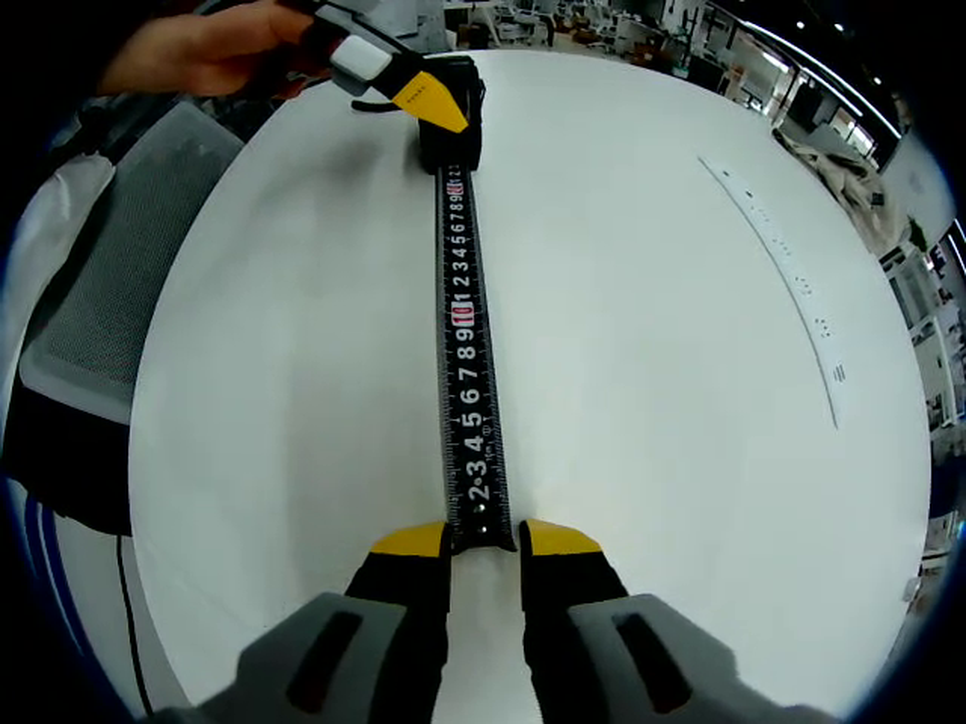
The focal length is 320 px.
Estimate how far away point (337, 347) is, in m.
0.15
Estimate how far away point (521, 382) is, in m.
0.15
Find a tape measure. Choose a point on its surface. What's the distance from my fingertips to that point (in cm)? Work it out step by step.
Where the fingertips would meet: pixel (498, 518), depth ~ 12.5 cm
Tape measure: pixel (477, 504), depth ~ 11.6 cm
Forward = object depth - fingertip depth = 11.6 - 12.5 = -0.9 cm
Right of the fingertips ~ -0.9 cm
Down from the fingertips ~ -1.1 cm
Straight-line distance = sqrt(forward**2 + right**2 + down**2) = sqrt((-0.9)**2 + (-0.9)**2 + (-1.1)**2) = 1.7 cm
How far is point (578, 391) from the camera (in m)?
0.15
